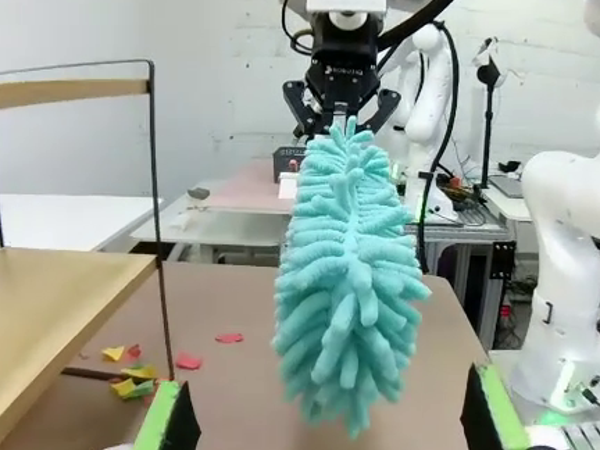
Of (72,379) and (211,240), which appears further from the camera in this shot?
(211,240)

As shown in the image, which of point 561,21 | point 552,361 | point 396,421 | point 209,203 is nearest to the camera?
point 396,421

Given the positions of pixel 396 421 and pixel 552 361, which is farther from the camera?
pixel 552 361

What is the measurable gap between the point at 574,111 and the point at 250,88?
239.7cm

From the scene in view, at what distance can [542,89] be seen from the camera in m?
3.287

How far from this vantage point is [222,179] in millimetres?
3508

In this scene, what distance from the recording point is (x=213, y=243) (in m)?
1.934

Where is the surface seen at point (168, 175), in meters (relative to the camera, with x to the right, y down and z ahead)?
(-0.940, -0.355, 3.519)

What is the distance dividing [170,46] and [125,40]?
0.396 m

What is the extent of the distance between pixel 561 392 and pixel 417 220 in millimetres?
1118

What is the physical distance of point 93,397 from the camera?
1.676ft

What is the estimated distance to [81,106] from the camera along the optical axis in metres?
2.398

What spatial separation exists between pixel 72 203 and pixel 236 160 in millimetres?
2168

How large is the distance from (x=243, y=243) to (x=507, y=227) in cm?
101.1

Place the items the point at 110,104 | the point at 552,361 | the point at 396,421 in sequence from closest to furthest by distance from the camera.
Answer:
the point at 396,421, the point at 552,361, the point at 110,104

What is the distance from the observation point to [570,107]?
10.908 ft

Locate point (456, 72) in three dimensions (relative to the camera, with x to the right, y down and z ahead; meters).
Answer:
(0.551, -0.536, 1.664)

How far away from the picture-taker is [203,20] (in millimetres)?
3220

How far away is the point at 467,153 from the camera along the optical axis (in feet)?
9.072

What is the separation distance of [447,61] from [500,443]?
1.732m

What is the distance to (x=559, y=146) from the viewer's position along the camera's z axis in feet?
11.126

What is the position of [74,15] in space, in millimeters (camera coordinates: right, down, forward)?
(-1135, -1063, 2222)

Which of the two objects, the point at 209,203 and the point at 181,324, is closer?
the point at 181,324
